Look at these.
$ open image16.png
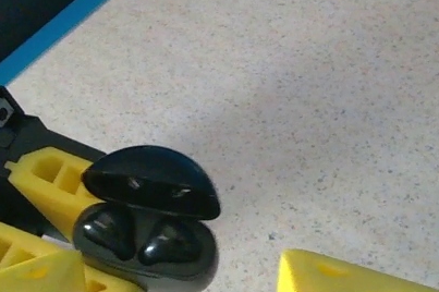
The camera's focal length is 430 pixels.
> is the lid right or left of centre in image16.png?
left
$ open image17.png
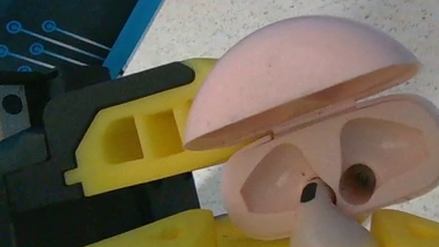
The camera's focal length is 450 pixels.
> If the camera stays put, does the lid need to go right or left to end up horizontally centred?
left
